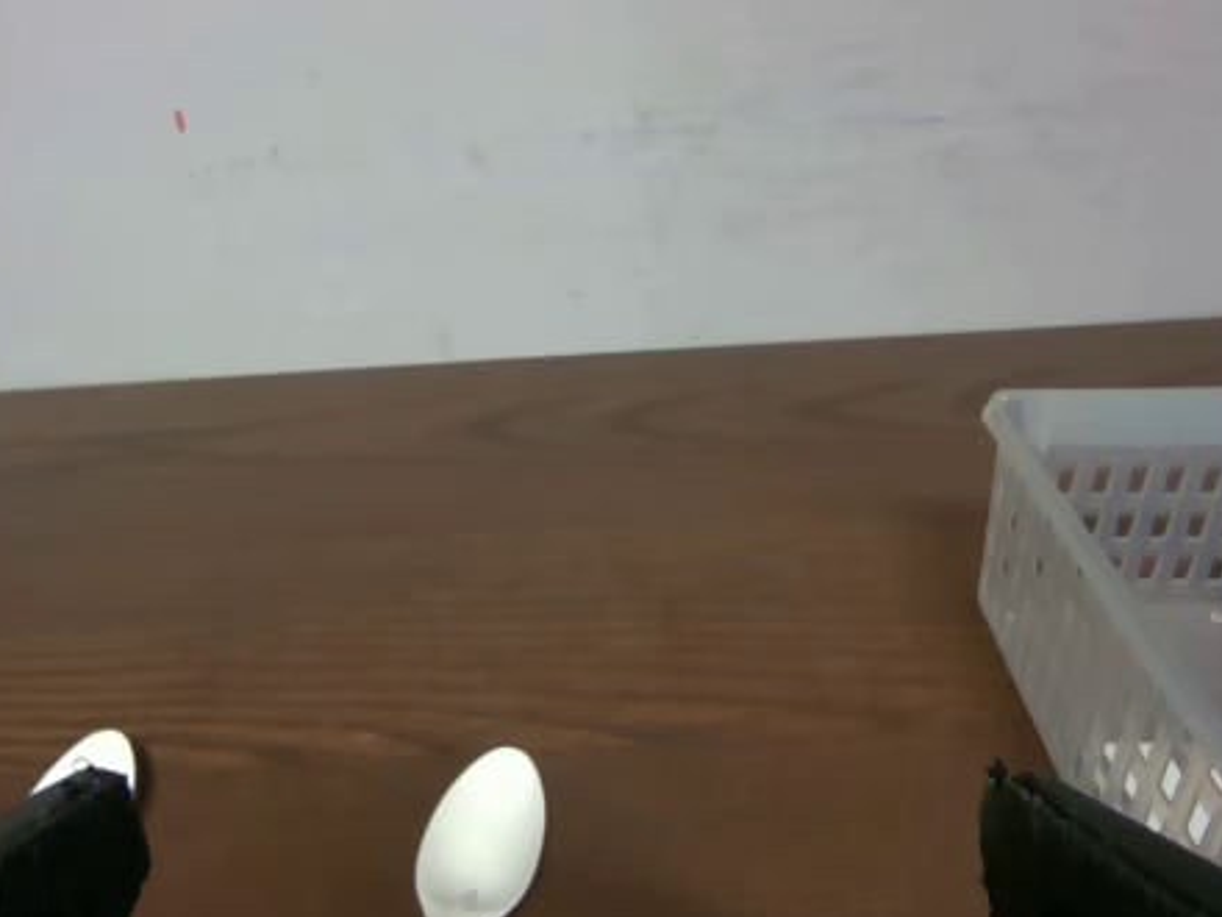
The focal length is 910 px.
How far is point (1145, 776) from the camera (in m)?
0.233
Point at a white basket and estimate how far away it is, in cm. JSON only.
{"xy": [1206, 554], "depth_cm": 35.1}
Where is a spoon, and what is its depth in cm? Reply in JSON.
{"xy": [484, 829], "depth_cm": 28.7}
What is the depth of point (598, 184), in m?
0.542
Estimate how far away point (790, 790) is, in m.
0.300
